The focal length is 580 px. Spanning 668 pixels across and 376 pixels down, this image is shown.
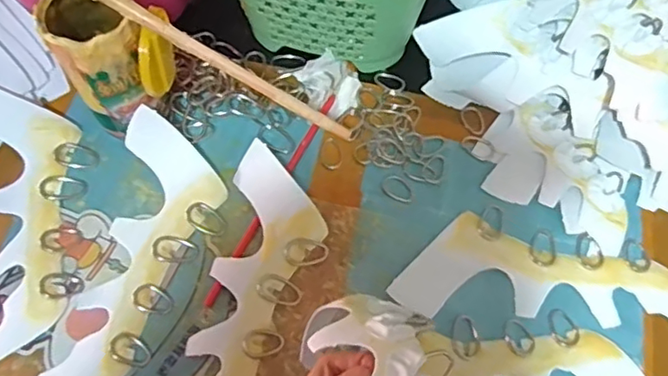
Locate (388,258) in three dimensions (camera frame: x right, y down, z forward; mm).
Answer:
(43, 56, 452)

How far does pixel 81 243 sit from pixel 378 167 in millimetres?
245

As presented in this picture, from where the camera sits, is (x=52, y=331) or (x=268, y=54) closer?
(x=52, y=331)

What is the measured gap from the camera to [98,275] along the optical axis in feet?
1.458

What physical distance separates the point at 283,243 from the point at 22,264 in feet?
0.646

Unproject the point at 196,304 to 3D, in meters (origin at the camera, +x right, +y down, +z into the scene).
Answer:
(-0.103, 0.088, 0.438)

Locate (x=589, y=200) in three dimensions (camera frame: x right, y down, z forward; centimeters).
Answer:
(20.9, 1.1, 46.8)

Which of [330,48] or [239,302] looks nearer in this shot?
[239,302]

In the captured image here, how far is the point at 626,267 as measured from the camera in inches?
17.62

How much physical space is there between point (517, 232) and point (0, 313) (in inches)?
15.62

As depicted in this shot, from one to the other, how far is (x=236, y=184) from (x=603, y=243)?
0.987 feet

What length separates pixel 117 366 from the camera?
0.412m

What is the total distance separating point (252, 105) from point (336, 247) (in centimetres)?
15.1

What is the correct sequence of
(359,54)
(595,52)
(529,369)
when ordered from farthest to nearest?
(359,54) → (595,52) → (529,369)

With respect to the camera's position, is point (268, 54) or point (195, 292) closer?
point (195, 292)

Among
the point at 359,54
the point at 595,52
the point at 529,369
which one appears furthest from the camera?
the point at 359,54

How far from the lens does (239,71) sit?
16.41 inches

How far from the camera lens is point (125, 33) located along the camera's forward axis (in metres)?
0.405

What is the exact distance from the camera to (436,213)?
471 millimetres

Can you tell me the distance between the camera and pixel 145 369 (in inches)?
16.27

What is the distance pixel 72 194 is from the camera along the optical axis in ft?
1.568

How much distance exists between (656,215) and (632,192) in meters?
0.026

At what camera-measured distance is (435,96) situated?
525mm
